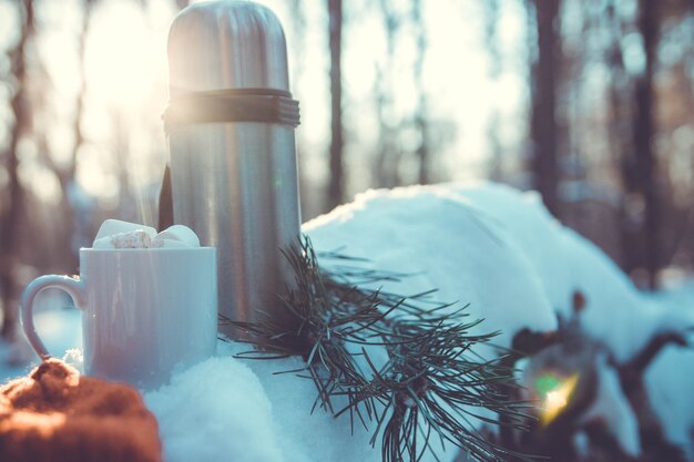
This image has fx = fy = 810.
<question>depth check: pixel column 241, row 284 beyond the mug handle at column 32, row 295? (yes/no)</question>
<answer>yes</answer>
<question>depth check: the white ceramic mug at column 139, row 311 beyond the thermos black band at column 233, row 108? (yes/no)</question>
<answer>no</answer>
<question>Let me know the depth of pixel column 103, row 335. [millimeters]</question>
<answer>470 millimeters</answer>
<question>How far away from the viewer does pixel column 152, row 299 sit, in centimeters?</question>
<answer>46.6 centimeters</answer>
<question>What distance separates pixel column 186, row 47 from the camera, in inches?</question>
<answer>21.5 inches</answer>
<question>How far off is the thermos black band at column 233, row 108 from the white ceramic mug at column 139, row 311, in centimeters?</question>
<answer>15.8 centimeters</answer>
